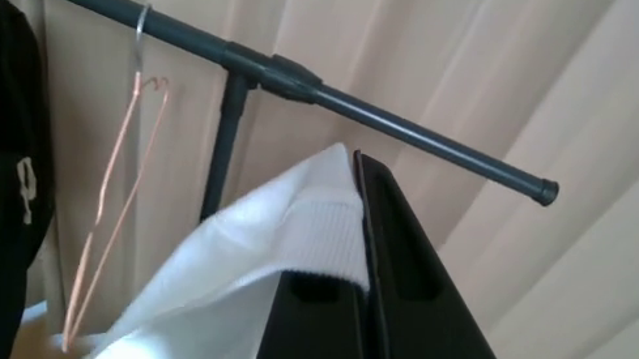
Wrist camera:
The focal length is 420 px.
How far away does point (295, 26) sit from the point where this was shot? Use a full sentence. In this image, the depth of point (295, 26) is roughly 62.7cm.
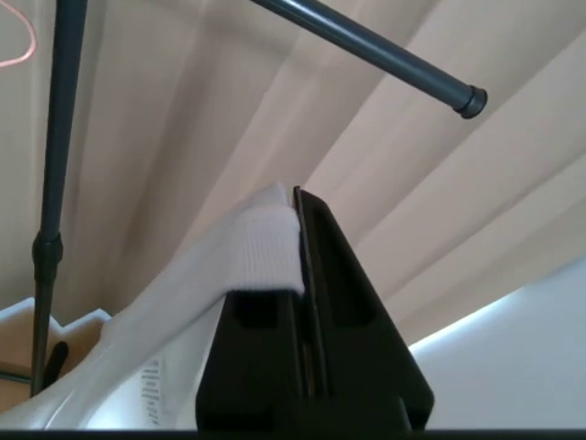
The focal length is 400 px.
How far away does point (259, 141) sit from the point where this was shot? Use a full sentence. In this image, the depth of point (259, 141) is roughly 68.8cm.
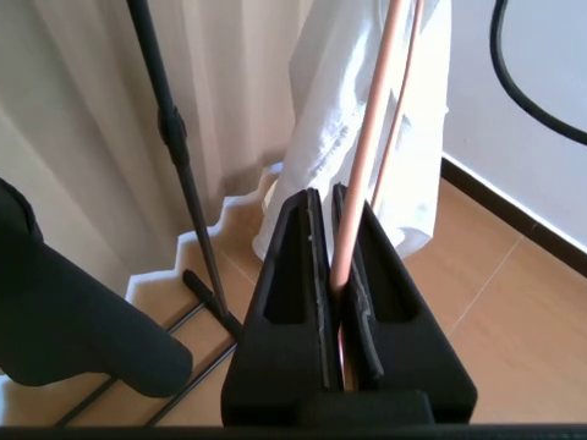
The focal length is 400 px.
How far away does point (514, 114) sit from the point where this was shot? Use a full sentence. In this image, the depth of point (514, 114) is roughly 121.1cm.
